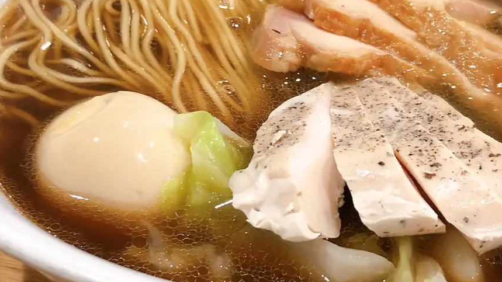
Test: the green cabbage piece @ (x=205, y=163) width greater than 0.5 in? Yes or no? yes
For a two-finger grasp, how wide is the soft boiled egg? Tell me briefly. About 1.8 in.
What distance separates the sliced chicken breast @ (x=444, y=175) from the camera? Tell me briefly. It's about 9.4 in away.
